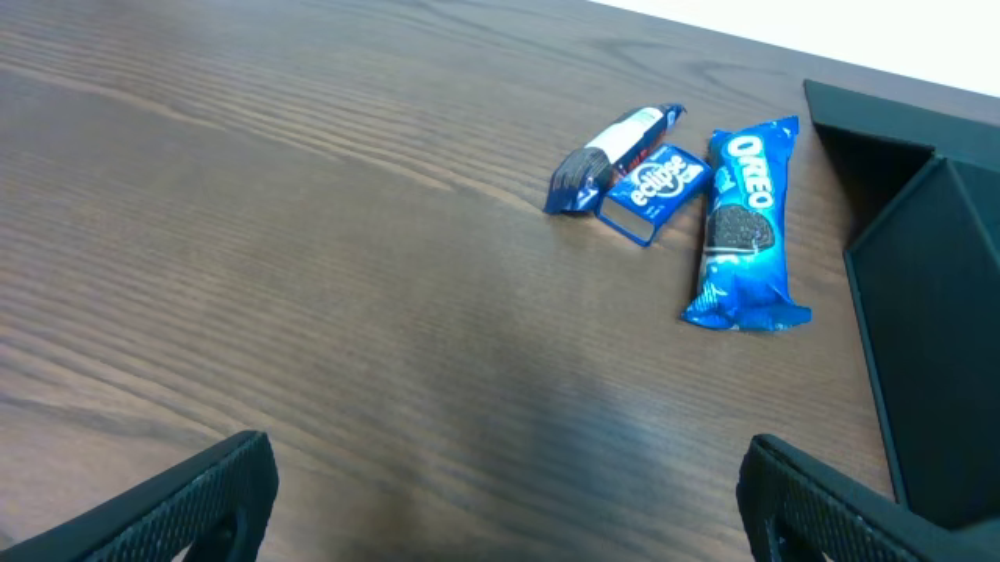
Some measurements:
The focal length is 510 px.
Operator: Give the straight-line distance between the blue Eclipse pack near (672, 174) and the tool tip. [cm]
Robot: 26.7 centimeters
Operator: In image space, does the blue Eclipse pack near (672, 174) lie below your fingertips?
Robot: no
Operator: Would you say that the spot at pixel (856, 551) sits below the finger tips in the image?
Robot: yes
